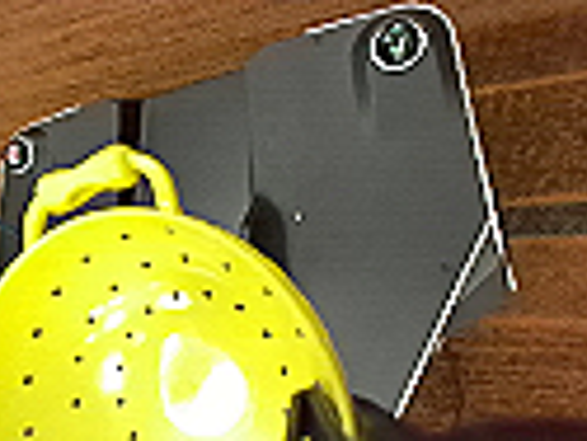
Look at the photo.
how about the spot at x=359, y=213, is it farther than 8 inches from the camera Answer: yes
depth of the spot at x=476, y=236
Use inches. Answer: 15
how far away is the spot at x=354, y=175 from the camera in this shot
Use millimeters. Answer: 434
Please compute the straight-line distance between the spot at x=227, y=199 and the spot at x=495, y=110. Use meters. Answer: 0.43
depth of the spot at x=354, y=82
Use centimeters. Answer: 44
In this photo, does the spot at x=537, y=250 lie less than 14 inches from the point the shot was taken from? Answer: no
